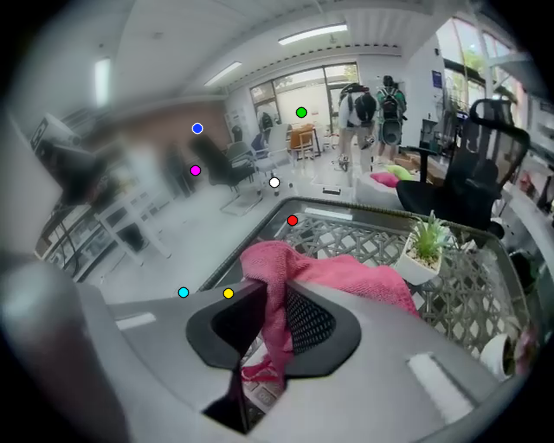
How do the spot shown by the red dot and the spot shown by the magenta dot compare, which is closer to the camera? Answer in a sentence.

The nearer one is the spot shown by the red dot.

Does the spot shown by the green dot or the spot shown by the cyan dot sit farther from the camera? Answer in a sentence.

The spot shown by the green dot is the more distant one.

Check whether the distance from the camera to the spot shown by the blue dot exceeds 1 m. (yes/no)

Yes.

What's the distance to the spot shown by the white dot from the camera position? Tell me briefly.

Looks like 1.85 m.

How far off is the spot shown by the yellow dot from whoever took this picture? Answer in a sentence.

It's 0.07 m away.

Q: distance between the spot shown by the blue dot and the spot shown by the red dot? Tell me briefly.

Roughly 5.15 m in a straight line.

